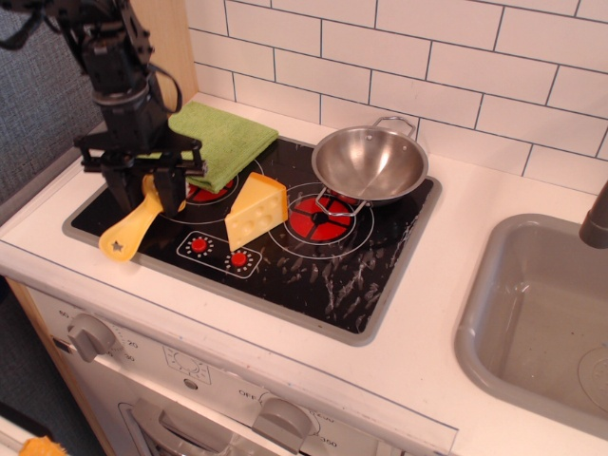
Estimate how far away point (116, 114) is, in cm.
41.5
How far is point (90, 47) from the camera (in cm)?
38.7
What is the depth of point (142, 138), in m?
0.426
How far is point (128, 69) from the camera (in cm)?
39.4
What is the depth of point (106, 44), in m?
0.388
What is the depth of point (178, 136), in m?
0.443
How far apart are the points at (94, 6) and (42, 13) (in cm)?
3.3
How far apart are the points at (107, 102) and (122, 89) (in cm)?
1.3
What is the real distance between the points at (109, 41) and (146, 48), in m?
0.029
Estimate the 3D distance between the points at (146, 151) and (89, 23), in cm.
9.9
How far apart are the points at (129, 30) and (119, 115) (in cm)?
6.5
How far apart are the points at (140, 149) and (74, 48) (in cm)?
8.3
